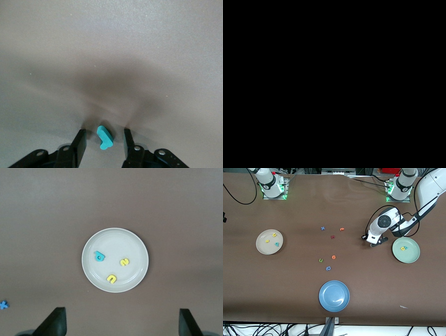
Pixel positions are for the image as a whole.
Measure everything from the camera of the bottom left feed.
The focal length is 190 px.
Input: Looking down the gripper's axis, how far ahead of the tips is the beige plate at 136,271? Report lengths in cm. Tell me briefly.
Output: 42.0 cm ahead.
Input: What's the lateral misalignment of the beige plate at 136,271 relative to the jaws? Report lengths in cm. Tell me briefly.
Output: Roughly 1.2 cm to the right for the beige plate at 136,271.
